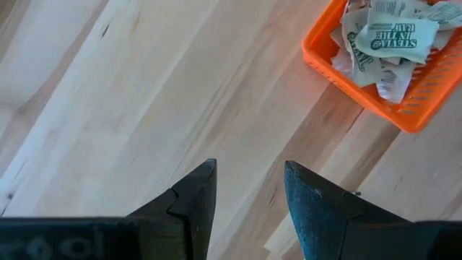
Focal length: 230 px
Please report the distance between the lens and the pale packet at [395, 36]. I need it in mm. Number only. 183
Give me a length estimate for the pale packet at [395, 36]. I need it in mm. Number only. 56
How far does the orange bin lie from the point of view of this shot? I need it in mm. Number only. 188
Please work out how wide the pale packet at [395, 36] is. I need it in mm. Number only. 30
